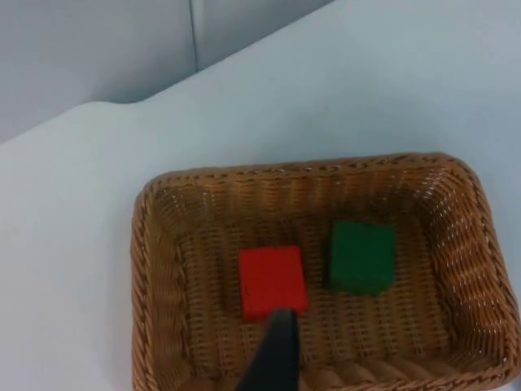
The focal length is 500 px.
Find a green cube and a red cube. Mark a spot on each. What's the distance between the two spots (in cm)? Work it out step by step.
Green cube: pixel (362, 256), depth ≈ 39.9 cm
Red cube: pixel (273, 280), depth ≈ 38.6 cm
Difference in the image plane ≈ 7.4 cm
Depth difference = 39.9 - 38.6 = 1.3 cm
Total distance = √(difference in the image plane² + depth difference²) = √(7.4² + 1.3²) = 7.5 cm
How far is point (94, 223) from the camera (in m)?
0.460
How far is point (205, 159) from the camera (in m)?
0.492
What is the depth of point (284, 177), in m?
0.421
